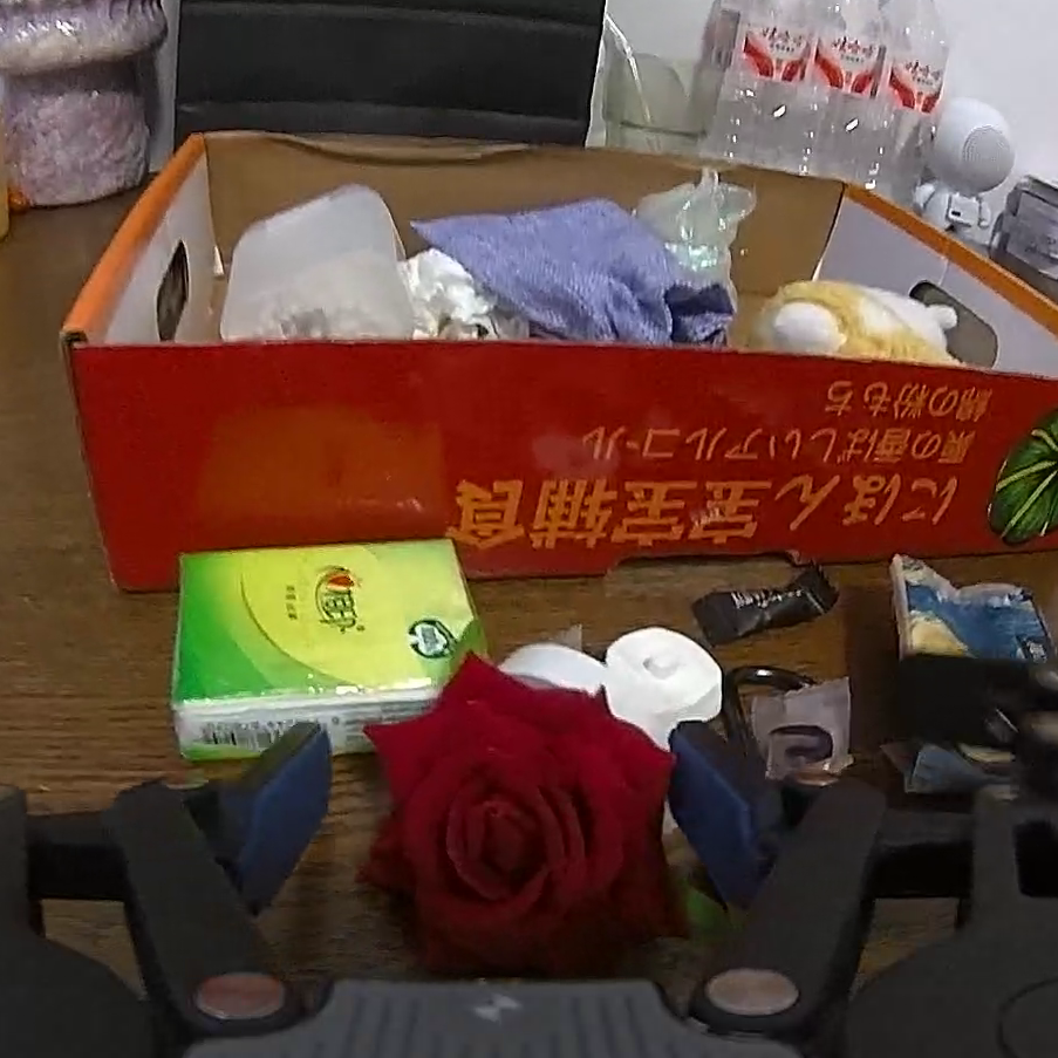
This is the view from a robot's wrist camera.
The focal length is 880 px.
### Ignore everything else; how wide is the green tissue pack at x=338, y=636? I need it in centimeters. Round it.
7 cm.

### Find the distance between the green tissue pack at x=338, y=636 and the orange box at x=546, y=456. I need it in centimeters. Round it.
7 cm.

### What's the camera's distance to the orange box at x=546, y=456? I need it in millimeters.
209 mm.

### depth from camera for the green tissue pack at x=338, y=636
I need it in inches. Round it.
7 in.

